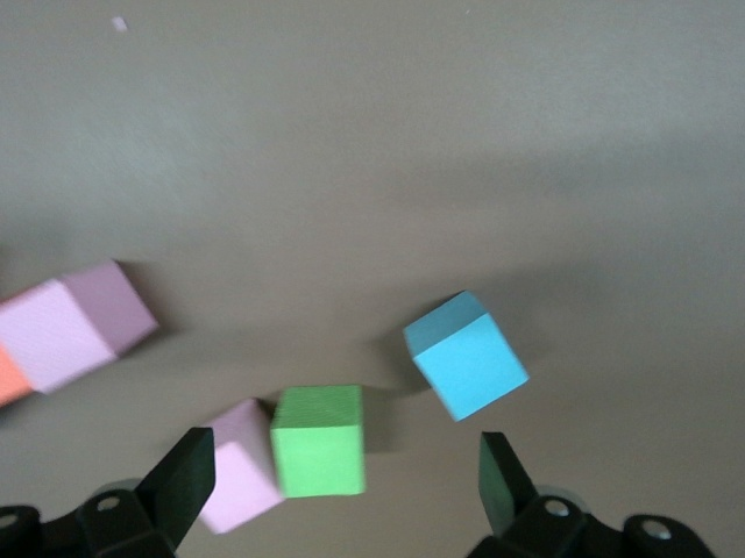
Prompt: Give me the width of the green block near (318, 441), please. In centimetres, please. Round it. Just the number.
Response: 7

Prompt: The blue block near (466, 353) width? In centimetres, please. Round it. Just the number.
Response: 6

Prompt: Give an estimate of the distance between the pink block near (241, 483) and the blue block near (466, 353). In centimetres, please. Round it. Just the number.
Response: 19

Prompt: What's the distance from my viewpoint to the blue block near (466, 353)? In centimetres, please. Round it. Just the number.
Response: 31

